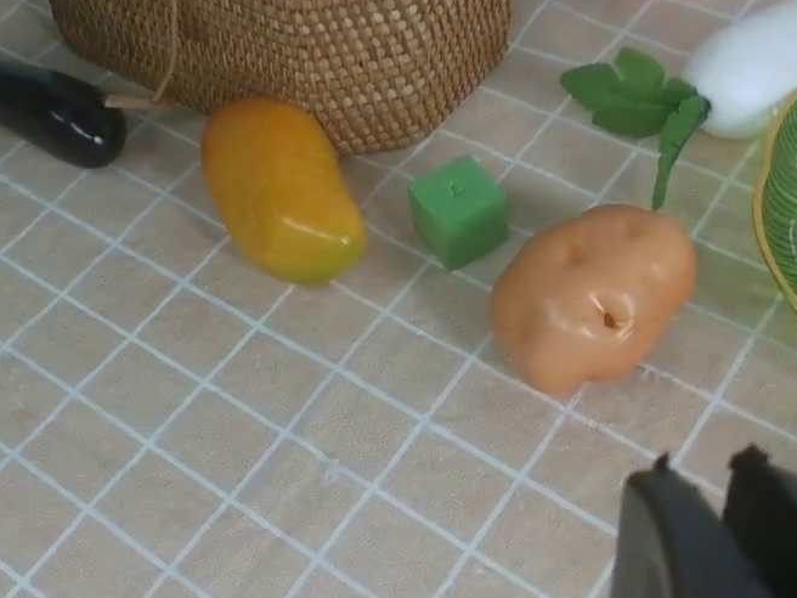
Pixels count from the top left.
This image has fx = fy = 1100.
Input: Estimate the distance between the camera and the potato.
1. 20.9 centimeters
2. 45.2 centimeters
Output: 2
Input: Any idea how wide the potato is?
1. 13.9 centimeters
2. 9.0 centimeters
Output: 2
